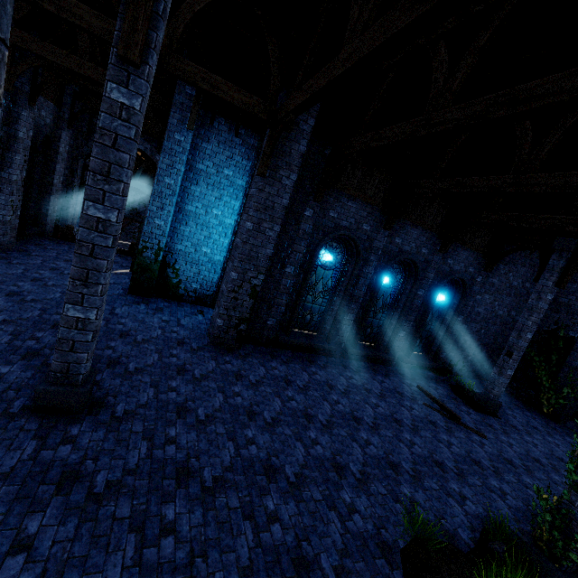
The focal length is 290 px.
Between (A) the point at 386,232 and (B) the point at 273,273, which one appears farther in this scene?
(A) the point at 386,232

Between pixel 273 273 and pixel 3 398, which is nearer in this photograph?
pixel 3 398

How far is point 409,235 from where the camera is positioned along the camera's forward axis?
11078mm

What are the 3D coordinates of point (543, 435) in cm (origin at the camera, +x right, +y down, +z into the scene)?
(966, 557, 1098)

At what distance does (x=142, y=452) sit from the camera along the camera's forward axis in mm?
4699

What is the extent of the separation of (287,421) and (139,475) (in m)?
3.26

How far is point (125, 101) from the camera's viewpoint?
4020 millimetres

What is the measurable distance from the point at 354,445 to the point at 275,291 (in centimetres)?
514

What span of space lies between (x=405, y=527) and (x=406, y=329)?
27.5ft

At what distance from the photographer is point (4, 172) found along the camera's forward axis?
10.0 m

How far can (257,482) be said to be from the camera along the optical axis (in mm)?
4867

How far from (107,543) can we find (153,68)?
6.24 metres

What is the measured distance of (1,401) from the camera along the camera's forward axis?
4730 mm

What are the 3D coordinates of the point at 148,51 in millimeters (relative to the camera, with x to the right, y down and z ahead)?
(-1919, -3240, 3949)

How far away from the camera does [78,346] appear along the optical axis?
473 centimetres

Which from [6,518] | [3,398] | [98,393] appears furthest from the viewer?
[98,393]

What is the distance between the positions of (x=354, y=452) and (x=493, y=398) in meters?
8.24

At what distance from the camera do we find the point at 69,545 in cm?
327

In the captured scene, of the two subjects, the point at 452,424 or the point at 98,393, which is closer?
the point at 98,393

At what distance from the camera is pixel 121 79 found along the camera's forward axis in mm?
3934

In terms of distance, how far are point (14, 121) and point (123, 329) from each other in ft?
27.3

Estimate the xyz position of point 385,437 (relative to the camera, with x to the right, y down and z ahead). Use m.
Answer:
(2.46, 3.80, 7.38)

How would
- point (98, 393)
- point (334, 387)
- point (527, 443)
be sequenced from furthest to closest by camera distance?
point (527, 443) > point (334, 387) > point (98, 393)
